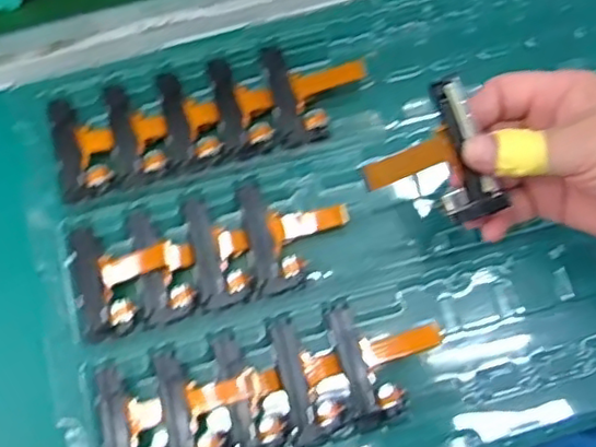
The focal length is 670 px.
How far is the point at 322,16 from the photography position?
0.42m

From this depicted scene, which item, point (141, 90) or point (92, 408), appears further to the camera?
point (141, 90)

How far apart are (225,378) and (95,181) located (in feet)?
0.46

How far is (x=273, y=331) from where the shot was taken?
1.226ft

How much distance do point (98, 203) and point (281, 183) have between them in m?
0.11

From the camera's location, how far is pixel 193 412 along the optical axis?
370 mm

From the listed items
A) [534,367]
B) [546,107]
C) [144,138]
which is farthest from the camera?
[144,138]

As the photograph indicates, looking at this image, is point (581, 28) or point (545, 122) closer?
point (545, 122)

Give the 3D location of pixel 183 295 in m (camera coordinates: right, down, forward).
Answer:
(-0.065, 0.041, 0.388)

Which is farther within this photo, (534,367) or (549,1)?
(549,1)

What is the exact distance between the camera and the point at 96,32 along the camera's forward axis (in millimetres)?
450

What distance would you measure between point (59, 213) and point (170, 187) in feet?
0.22

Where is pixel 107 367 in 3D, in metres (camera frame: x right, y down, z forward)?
(-0.104, 0.079, 0.378)

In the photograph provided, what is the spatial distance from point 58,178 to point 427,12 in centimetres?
25.1

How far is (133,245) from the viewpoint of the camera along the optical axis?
0.40 meters

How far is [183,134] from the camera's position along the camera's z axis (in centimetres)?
41.1

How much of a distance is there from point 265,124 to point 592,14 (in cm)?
23.0

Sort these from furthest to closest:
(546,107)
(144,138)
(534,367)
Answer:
(144,138) → (534,367) → (546,107)

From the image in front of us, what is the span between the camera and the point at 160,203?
399mm

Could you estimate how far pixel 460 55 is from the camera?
43.4 centimetres

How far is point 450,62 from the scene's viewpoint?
1.422 feet

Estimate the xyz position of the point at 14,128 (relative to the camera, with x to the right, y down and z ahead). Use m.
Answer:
(-0.171, -0.058, 0.420)

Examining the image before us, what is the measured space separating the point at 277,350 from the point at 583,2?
300 mm
